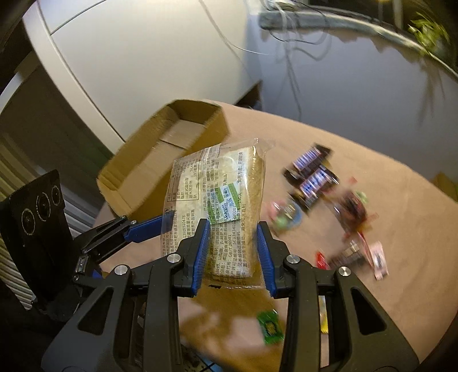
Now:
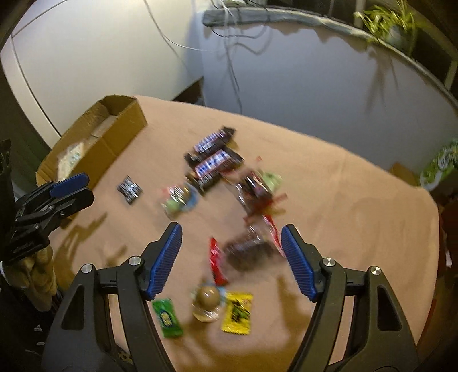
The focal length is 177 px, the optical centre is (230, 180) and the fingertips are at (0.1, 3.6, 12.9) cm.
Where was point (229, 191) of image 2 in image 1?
[328, 209]
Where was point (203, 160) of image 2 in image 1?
[305, 179]
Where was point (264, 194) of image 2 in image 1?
[363, 214]
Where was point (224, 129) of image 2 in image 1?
[318, 147]
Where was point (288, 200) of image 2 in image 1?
[378, 219]
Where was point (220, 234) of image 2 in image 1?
[324, 249]
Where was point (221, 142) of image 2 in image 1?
[319, 161]
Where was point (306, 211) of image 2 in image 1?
[385, 227]
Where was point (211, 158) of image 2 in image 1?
[313, 178]
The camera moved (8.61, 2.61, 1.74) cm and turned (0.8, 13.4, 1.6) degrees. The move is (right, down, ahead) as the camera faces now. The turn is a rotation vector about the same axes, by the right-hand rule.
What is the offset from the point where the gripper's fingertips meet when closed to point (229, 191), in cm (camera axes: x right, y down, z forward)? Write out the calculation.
Match in image 1: (328, 209)
Lens distortion: too large to triangulate
Depth by eye ≈ 22.6 cm
Right of the camera = (x − centre x) × depth / focal length = (229 − 230) × 22.6 / 177 = -0.1 cm
Down from the camera = (y − centre y) × depth / focal length = (191 − 180) × 22.6 / 177 = 1.4 cm
Offset = (right, down, depth) − fingertips = (-0.1, 1.4, 22.6) − (0.1, 3.6, 12.9) = (-0.2, -2.2, 9.7) cm
Between the fingers? no
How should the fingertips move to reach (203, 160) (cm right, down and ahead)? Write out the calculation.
Match in image 1: (305, 179)
Lens distortion: too large to triangulate
Depth by eye ≈ 23.7 cm
Right of the camera = (x − centre x) × depth / focal length = (203 − 230) × 23.7 / 177 = -3.6 cm
Down from the camera = (y − centre y) × depth / focal length = (160 − 180) × 23.7 / 177 = -2.7 cm
Offset = (right, down, depth) − fingertips = (-3.6, -2.7, 23.7) − (0.1, 3.6, 12.9) = (-3.7, -6.3, 10.8) cm
Between the fingers? no
